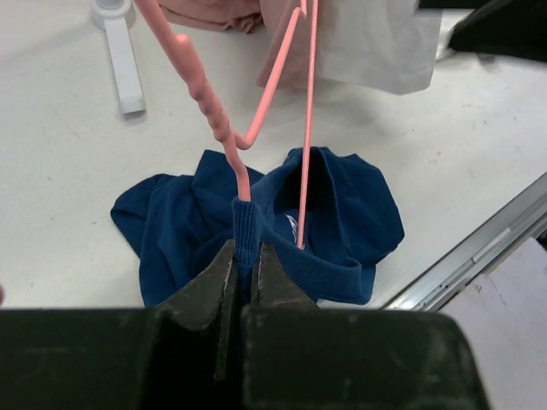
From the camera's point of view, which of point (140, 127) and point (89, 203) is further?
point (140, 127)

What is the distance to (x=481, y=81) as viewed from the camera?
553 mm

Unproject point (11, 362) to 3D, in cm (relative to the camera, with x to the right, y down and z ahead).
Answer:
(-2.4, 1.4, 3.1)

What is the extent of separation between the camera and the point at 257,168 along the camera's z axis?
453mm

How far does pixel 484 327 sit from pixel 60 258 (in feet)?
1.599

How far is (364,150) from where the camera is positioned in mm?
482

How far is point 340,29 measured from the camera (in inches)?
15.94

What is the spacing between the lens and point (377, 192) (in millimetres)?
371

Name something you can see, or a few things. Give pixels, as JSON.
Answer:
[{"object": "hanger", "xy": [206, 96]}]

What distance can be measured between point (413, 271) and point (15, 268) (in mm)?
449

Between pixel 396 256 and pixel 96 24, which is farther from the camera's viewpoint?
pixel 96 24

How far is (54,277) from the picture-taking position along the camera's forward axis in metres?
0.374

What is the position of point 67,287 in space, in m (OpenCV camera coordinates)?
(-0.221, 0.088, 0.372)

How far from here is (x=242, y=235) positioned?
125 millimetres

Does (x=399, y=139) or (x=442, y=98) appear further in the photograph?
(x=442, y=98)

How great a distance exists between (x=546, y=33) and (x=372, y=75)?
0.827ft

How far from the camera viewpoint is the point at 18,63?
465 millimetres

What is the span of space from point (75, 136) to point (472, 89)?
0.569 m
